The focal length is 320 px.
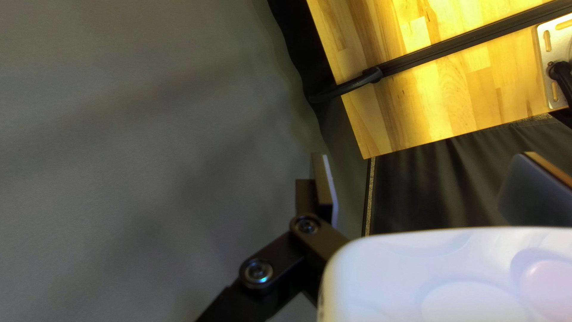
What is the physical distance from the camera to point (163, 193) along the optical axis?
310 millimetres

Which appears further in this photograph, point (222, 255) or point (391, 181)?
point (391, 181)

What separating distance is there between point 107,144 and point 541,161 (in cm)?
30.4

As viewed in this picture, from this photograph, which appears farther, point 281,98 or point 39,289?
point 281,98

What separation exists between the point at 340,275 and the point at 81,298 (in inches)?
9.22

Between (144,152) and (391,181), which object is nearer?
(144,152)

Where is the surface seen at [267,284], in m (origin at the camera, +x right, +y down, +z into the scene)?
(-0.005, 0.034, 0.089)

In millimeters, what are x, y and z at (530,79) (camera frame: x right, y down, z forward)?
(375, -132, 487)

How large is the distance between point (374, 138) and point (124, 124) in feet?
1.425

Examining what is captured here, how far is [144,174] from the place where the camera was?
301 mm

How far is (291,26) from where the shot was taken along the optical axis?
1.928 feet

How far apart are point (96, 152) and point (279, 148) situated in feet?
0.935

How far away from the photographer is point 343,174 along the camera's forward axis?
0.661m

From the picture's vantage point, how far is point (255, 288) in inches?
3.48

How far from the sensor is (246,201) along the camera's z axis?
1.328 ft

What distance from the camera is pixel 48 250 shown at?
221 millimetres

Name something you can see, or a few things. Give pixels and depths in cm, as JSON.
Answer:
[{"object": "table", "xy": [441, 102], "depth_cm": 53.5}]

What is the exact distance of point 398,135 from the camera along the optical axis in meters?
0.579
